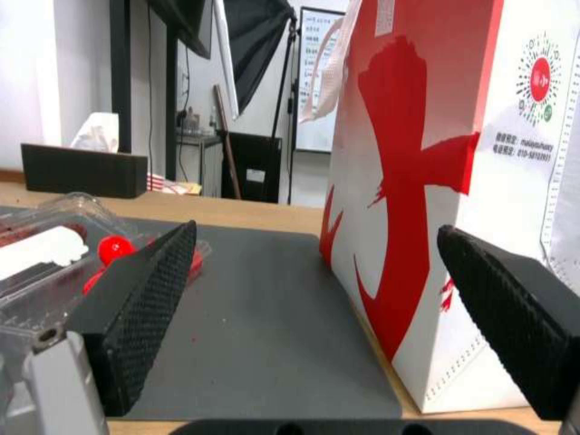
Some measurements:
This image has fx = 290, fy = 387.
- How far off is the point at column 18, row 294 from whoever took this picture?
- 263 millimetres
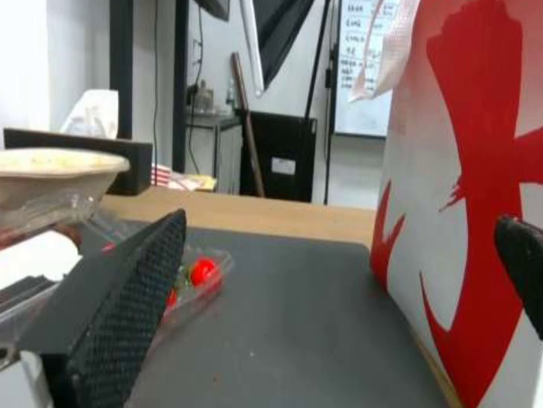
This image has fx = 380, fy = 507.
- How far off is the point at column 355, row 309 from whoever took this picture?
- 392 millimetres
